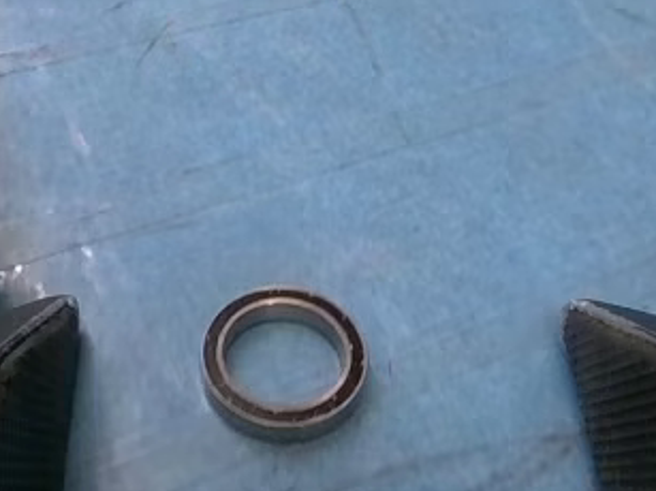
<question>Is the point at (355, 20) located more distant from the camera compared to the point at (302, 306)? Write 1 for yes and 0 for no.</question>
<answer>1</answer>
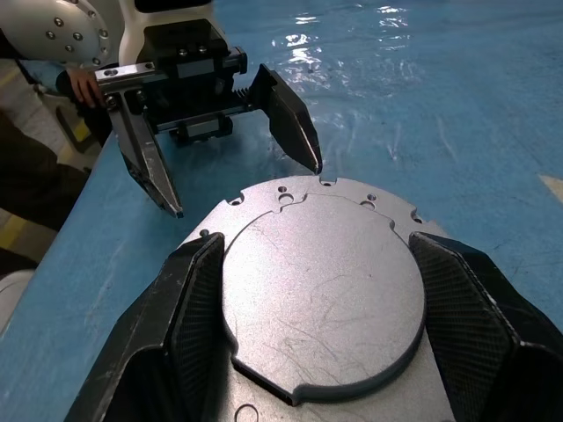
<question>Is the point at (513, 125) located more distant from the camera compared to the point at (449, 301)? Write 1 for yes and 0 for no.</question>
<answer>1</answer>
